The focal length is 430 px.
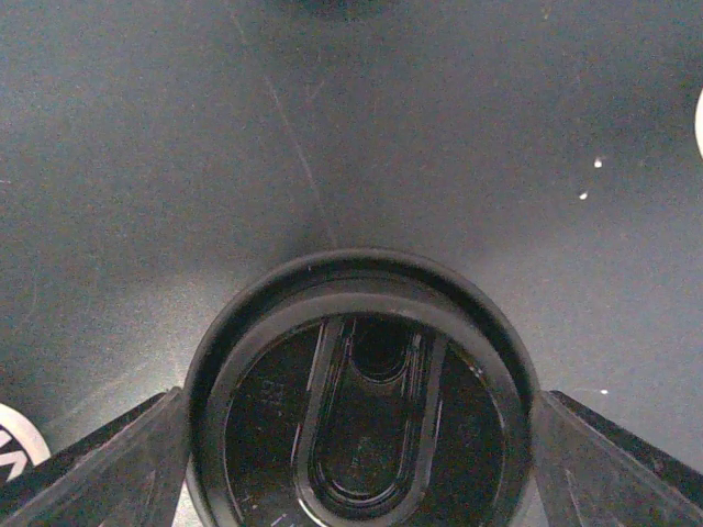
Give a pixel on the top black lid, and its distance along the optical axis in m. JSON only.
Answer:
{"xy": [364, 406], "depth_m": 0.094}

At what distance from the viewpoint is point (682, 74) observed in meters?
0.170

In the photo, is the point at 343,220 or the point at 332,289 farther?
the point at 343,220

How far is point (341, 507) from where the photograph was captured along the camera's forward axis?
92 mm

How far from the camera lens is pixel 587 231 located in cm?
17.3

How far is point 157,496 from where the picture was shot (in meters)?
0.082

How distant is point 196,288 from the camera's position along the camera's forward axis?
0.159 meters

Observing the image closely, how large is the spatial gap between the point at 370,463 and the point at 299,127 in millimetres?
115

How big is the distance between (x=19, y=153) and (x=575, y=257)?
0.211 m

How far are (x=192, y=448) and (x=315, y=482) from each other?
2.9 centimetres

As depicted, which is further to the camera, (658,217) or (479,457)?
(658,217)

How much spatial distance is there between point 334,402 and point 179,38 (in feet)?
0.444

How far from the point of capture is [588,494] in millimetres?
73

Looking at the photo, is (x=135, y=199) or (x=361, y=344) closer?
(x=361, y=344)

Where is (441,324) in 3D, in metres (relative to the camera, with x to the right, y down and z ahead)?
(0.019, 0.012, 0.088)

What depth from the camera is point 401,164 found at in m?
0.162

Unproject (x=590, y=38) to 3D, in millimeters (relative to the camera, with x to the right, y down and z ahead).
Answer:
(94, -88, 165)

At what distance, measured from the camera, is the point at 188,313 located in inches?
6.29
